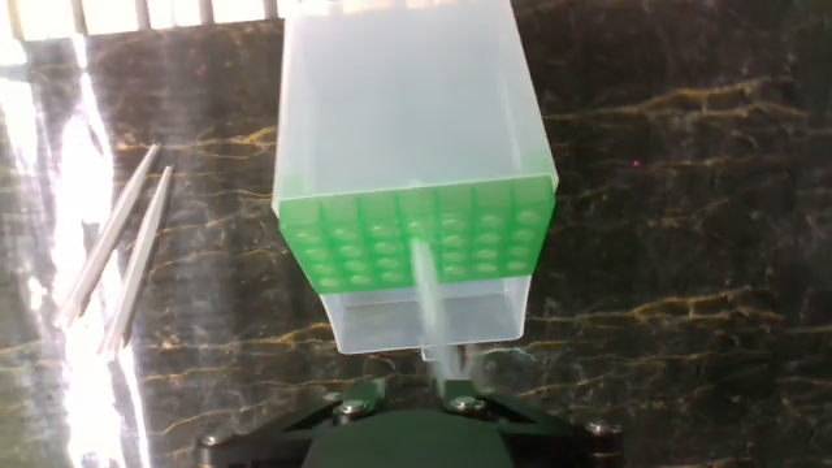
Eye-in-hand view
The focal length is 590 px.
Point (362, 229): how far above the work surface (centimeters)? about 13.9 centimeters
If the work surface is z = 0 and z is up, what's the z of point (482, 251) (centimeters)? about 11.7 centimeters
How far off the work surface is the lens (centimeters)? about 39.0 centimeters
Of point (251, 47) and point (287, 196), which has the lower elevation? point (251, 47)
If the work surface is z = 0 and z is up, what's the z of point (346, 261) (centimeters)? about 11.8 centimeters
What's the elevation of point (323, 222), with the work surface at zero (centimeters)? about 14.4 centimeters
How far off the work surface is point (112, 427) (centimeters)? about 0.0 centimeters
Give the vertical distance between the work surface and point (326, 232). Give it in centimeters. about 14.0 centimeters
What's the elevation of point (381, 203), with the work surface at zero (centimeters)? about 14.4 centimeters
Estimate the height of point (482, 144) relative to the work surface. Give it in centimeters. about 12.7 centimeters
